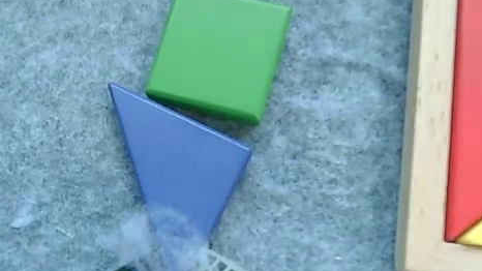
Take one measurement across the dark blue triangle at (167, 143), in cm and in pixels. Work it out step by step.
Actual size ≈ 2.5 cm
Endpoints: (142, 195), (182, 116)
Size in pixels = sqrt((182 - 142)^2 + (195 - 116)^2) = 89 px
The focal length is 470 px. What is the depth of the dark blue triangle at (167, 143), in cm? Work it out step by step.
Distance from the camera = focal length * actual size / size in pixels = 470 * 2.5 / 89 = 13.2 cm
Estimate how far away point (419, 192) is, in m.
0.124
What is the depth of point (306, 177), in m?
0.135
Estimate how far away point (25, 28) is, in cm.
15.0
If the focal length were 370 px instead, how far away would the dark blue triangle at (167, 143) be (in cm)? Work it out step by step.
Distance from the camera = focal length * actual size / size in pixels = 370 * 2.5 / 89 = 10.4 cm
